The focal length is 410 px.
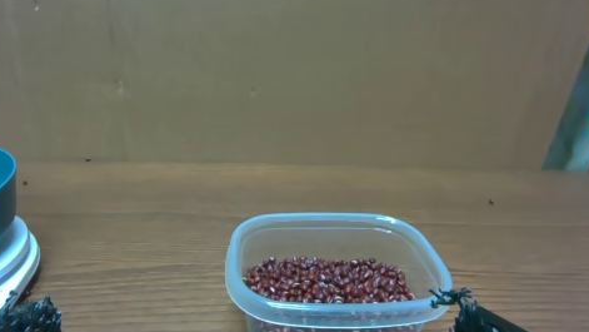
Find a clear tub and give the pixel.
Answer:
(335,320)

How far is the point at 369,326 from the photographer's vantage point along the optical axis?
25.8 cm

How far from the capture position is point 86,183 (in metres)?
0.53

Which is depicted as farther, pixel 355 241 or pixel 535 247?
pixel 535 247

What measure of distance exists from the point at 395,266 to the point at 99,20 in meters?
0.48

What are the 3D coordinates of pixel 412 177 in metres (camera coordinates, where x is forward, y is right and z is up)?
(0.619, 0.172, -0.017)

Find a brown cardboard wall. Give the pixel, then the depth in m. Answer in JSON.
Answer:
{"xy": [238, 51], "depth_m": 0.558}

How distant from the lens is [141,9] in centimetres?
52.5

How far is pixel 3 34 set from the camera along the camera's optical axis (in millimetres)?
519

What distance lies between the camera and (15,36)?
52.2 centimetres

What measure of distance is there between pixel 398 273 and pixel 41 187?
1.519 ft

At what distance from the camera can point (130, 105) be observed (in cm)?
57.4

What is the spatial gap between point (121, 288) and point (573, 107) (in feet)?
2.16

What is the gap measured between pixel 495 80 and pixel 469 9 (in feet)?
0.36

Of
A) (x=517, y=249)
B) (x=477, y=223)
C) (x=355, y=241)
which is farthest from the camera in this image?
(x=477, y=223)

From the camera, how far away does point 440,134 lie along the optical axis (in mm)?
633

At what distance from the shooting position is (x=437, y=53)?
583 mm

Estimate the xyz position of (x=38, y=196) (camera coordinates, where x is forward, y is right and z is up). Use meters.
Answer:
(0.495, -0.331, -0.039)
